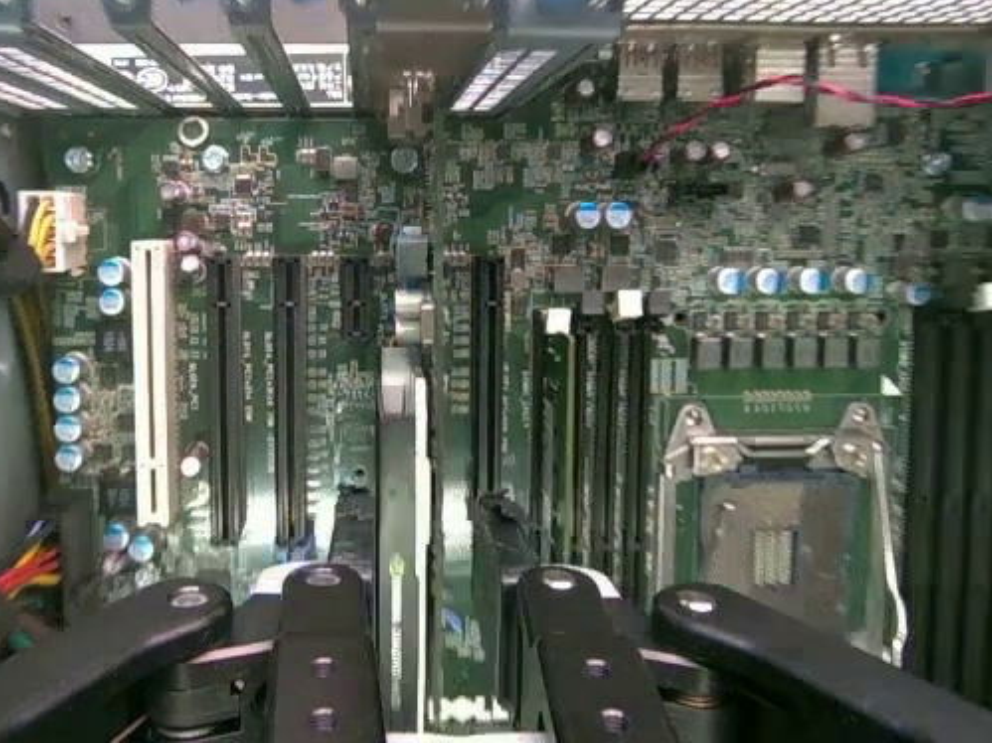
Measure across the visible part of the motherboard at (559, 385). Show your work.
True size ≈ 27.3 cm
Opposite edges: (59, 451), (912, 340)
Size in the image = √((912 - 59)² + (451 - 340)²) = 860 px
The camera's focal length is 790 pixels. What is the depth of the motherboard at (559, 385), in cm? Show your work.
Distance from the camera = focal length · true size / size in the image = 790 · 27.3 / 860 = 25.1 cm
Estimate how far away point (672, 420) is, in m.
0.251
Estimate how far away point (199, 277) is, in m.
0.241
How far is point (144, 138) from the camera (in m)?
0.241
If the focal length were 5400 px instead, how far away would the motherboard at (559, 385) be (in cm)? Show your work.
Distance from the camera = focal length · true size / size in the image = 5400 · 27.3 / 860 = 171.4 cm
